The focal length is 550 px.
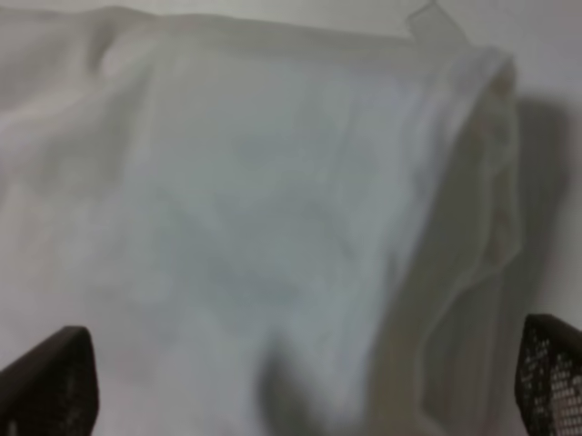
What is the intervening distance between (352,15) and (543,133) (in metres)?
0.069

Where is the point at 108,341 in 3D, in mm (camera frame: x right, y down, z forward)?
(-68, 45, 208)

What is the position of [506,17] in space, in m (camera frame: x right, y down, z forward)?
(0.064, -0.060, 0.161)

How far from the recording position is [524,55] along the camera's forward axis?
0.526 feet

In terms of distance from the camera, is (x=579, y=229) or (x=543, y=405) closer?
(x=543, y=405)

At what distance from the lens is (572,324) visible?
161 mm

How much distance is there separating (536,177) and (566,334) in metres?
0.071

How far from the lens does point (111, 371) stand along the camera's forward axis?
0.683 feet

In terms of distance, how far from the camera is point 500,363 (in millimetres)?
174

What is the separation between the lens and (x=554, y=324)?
0.360 feet

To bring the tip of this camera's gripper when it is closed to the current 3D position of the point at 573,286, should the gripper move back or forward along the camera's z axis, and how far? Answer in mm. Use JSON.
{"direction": "forward", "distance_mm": 40}

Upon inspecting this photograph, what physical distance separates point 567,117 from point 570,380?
0.087 meters

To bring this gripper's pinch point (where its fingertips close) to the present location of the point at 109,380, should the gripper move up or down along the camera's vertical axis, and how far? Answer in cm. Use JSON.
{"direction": "down", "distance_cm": 2.9}

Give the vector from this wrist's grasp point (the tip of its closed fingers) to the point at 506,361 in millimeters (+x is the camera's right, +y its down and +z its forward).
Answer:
(63, 13, 53)

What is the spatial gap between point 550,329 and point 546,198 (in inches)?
2.58

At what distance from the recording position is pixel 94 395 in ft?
0.373

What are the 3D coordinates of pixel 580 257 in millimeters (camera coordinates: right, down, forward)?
(83, 10, 159)

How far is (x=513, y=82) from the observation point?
0.162 metres

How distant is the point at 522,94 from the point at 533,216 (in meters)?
0.036

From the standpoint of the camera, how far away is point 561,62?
0.158 metres

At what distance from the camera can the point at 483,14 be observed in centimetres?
16.3

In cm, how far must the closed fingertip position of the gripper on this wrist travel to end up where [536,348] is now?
4.6

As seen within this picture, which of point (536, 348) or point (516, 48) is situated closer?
point (536, 348)

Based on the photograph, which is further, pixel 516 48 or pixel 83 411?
pixel 516 48
